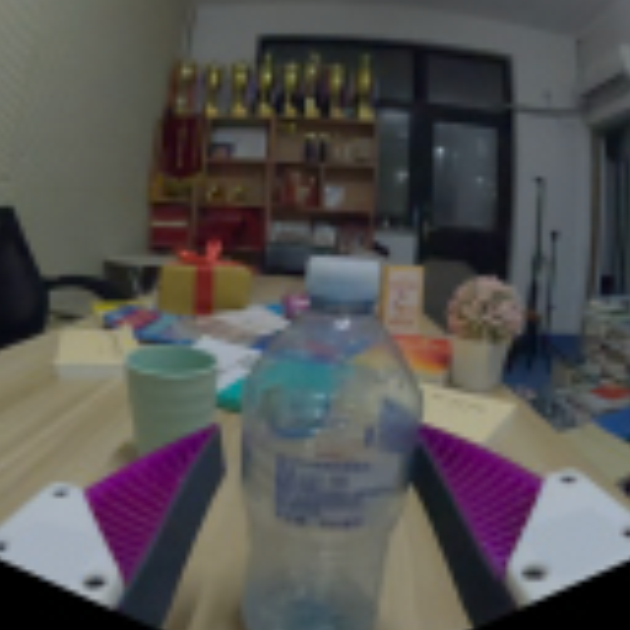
**Question:** I want to know how far the yellow box near (x=91, y=346) is from the camera.
**Answer:** 0.62 metres from the camera.

**Question:** I need to know: is the green cup near (x=169, y=391) nearer the camera than the point at (x=81, y=91) is?
**Answer:** yes

**Question:** i need the depth for the point at (x=105, y=204)
**Answer:** Looks like 2.64 metres.

**Question:** What distance is the point at (x=489, y=204) from the camera at?
**Answer:** It's about 3.54 metres away.

